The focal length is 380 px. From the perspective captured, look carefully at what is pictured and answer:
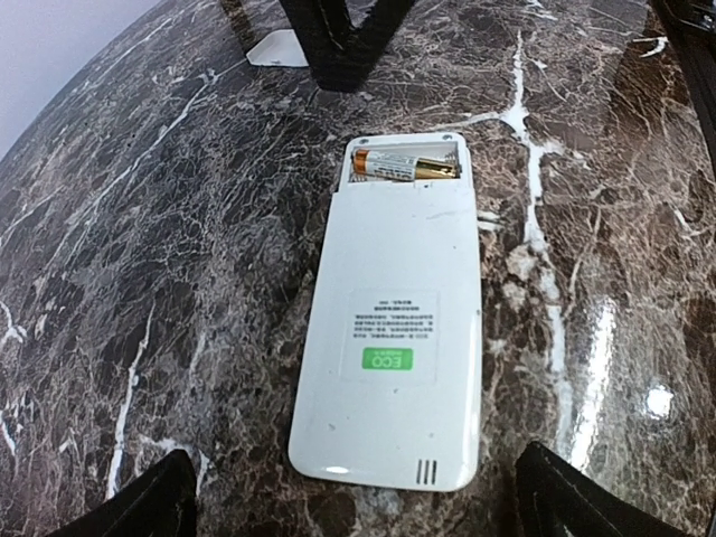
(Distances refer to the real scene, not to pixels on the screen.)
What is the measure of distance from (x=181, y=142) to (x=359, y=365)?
19.4 cm

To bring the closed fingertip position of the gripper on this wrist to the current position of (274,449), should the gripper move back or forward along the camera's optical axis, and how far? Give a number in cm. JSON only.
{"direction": "forward", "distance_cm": 2.8}

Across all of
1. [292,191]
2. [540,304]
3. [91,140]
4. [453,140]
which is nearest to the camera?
[540,304]

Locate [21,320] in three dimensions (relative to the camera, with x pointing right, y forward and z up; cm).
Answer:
(-21.5, 18.7, -3.3)

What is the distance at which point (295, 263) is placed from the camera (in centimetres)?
15.6

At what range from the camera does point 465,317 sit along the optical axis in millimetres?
110

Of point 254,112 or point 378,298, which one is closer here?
point 378,298

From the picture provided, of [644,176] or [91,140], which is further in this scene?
[91,140]

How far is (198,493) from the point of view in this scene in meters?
0.117

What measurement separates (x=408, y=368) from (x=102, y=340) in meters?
0.150

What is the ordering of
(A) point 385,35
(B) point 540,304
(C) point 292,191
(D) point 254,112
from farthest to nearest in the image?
(D) point 254,112 > (C) point 292,191 > (B) point 540,304 > (A) point 385,35

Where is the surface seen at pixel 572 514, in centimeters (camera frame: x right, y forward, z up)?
(4.9, 6.2, -5.3)

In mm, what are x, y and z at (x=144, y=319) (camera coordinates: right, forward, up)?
(-95, 161, -23)

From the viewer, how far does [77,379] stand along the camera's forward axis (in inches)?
6.05

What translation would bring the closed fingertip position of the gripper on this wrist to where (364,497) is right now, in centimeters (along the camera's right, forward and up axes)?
(0.2, 1.4, -1.8)

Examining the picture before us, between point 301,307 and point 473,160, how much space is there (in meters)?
0.099

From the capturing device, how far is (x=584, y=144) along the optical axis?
15.2 cm

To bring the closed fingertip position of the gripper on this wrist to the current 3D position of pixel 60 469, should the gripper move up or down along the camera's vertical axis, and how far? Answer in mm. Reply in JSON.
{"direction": "down", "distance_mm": 42}

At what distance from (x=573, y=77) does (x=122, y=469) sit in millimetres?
301

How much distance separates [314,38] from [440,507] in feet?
0.498

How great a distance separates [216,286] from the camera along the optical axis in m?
0.160

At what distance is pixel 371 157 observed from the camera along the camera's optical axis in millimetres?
155

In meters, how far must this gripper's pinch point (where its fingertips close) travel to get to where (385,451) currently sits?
0.010

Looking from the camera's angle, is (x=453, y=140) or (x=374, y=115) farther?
(x=374, y=115)

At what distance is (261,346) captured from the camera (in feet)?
0.463

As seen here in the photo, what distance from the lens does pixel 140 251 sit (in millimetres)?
184

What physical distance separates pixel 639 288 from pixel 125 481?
21.7 cm
